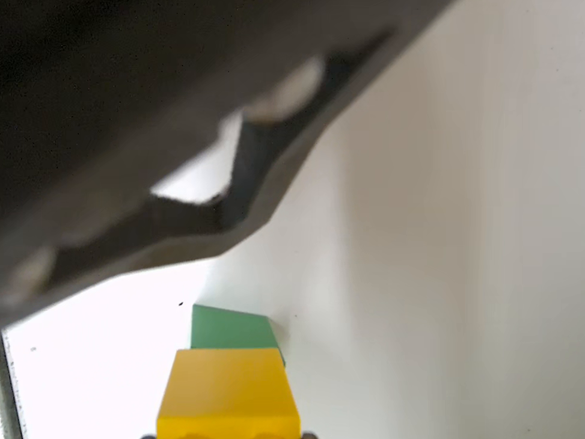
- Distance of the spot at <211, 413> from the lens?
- Depth: 8.6 centimeters.
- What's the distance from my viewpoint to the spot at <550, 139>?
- Maybe 18.7 centimeters.
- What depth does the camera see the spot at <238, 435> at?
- About 8.5 centimeters.
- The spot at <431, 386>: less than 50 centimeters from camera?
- Yes
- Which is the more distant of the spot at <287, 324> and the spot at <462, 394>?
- The spot at <462, 394> is further.
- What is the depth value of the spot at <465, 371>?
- The depth is 19.4 centimeters.
